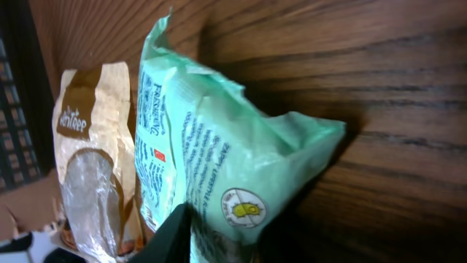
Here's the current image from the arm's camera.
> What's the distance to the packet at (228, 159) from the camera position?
0.066m.
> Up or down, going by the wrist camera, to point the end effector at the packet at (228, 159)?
Up.
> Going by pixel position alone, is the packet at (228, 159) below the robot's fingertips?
No.
